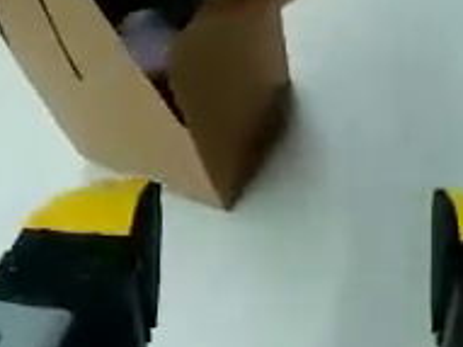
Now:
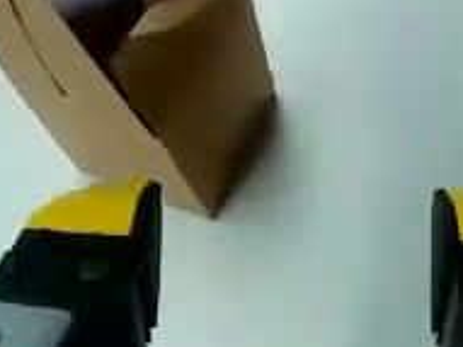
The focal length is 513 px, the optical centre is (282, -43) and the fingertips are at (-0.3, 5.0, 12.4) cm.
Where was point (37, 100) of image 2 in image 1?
[46, 83]
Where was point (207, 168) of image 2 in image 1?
[224, 159]
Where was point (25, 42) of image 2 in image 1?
[42, 20]
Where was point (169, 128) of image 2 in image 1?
[196, 117]
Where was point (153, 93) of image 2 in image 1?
[185, 83]
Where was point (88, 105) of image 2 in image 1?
[107, 89]
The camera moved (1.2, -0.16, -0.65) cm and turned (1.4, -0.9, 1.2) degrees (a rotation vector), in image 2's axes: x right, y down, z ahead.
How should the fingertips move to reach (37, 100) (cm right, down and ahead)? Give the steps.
Match in image 1: (46, 83)
Lens distortion: too large to triangulate
Depth: about 23.3 cm
Right of the camera: about -12.5 cm
Down from the camera: about 7.3 cm
From the fingertips = (right, down, depth) - fingertips = (-12.5, 7.3, 23.3) - (-0.3, 5.0, 12.4) = (-12.2, 2.3, 10.9) cm
Would the fingertips close on that exact spot? no
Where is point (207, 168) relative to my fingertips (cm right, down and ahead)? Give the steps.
Match in image 1: (224, 159)
Lens distortion: too large to triangulate
Depth: about 23.7 cm
Right of the camera: about -3.7 cm
Down from the camera: about 10.4 cm
From the fingertips = (right, down, depth) - fingertips = (-3.7, 10.4, 23.7) - (-0.3, 5.0, 12.4) = (-3.4, 5.4, 11.3) cm
Would the fingertips close on that exact spot? no
